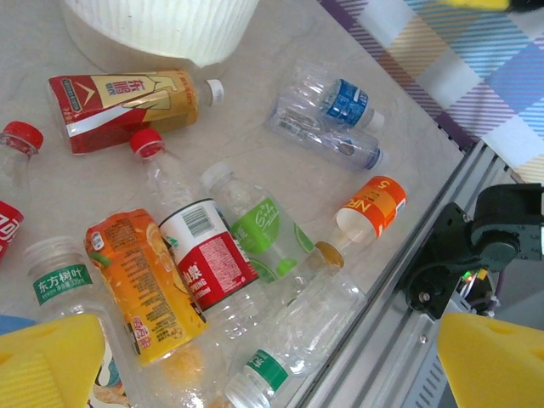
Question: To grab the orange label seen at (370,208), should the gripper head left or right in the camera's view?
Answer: right

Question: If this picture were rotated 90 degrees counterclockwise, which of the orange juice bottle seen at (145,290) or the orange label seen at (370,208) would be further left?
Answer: the orange label

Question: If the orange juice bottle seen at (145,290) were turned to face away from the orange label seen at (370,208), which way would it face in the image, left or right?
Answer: left

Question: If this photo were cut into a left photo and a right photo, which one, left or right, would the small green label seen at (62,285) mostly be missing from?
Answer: right

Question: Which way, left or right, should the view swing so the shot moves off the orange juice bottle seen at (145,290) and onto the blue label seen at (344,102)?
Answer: right

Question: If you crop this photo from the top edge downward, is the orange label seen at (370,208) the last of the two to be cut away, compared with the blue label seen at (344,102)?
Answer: yes

